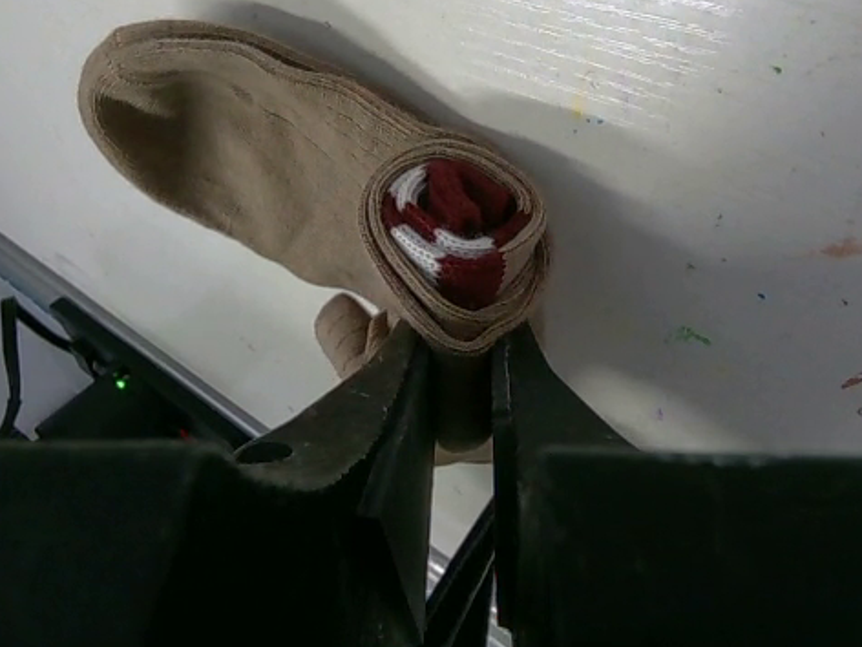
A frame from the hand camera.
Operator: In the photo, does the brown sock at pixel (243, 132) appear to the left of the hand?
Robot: yes
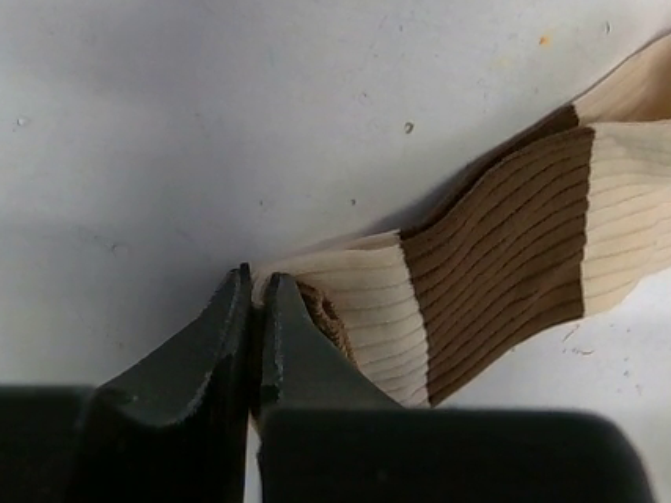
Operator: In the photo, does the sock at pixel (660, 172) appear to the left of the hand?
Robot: no
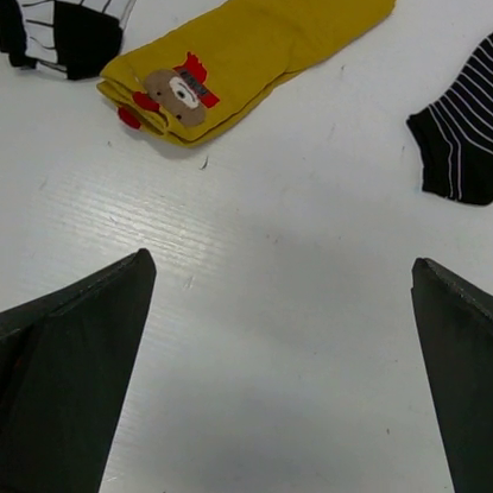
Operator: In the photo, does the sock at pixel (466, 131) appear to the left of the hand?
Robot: no
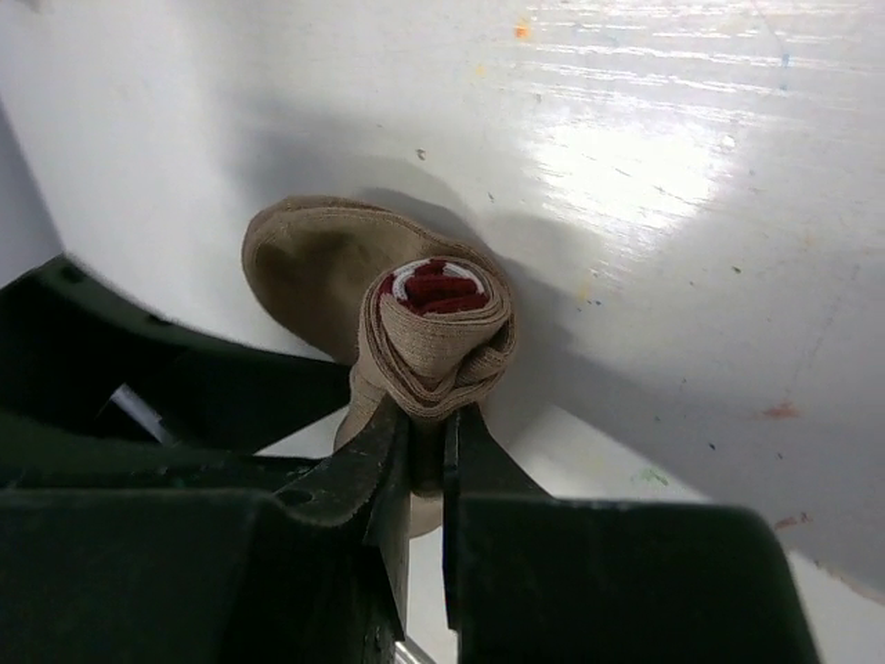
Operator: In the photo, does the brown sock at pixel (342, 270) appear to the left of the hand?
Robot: yes
